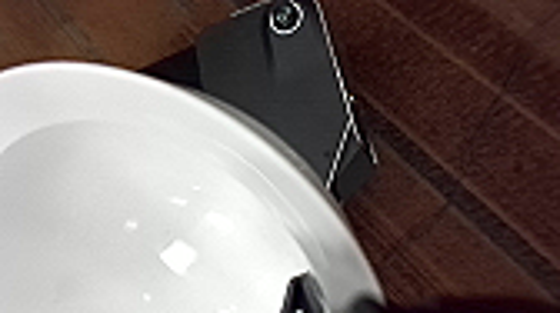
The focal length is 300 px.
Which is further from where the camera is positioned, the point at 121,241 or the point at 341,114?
the point at 341,114

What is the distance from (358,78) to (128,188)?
66.0 cm

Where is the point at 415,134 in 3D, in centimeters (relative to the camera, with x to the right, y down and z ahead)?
(30.8, -4.9, 68.4)

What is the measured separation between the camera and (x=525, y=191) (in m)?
0.625

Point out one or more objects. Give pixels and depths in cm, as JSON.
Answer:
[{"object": "pale white bowl", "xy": [141, 208], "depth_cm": 16.0}]

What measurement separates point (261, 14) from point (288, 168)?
18.29 inches

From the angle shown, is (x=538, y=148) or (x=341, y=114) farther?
(x=538, y=148)

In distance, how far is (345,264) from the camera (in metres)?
0.117

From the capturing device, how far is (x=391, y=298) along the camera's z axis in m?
0.687

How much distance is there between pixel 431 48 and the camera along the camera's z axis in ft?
2.234

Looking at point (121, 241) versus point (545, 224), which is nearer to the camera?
point (121, 241)

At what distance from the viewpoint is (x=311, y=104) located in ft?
1.543

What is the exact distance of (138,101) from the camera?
0.403ft

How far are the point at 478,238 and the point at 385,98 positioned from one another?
364mm

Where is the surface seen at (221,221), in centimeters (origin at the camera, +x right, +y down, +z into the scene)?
(-3.1, 3.5, 16.2)

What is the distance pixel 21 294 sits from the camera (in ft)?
0.484

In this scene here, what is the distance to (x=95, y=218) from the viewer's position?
157 millimetres

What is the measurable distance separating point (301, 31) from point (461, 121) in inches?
16.73
